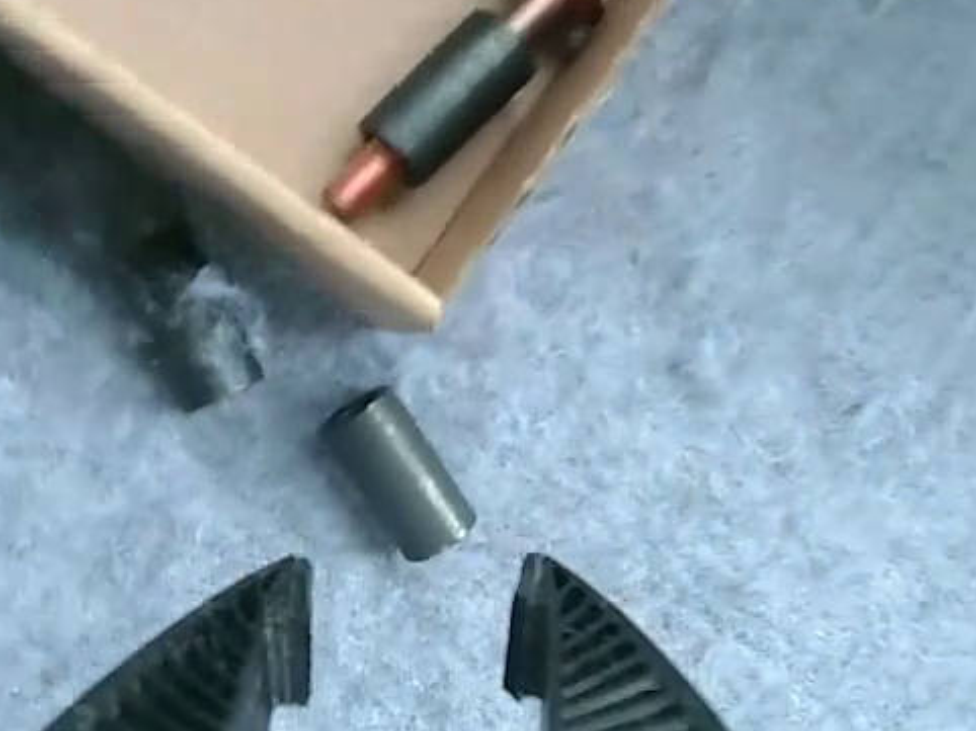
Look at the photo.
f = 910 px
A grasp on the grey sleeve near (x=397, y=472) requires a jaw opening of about 18 millimetres.
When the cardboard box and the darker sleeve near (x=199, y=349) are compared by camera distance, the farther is the darker sleeve.
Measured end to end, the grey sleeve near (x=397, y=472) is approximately 36 millimetres.
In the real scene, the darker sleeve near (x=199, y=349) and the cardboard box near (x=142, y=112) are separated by 51 millimetres, point to point.
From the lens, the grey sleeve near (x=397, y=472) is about 185 millimetres away.
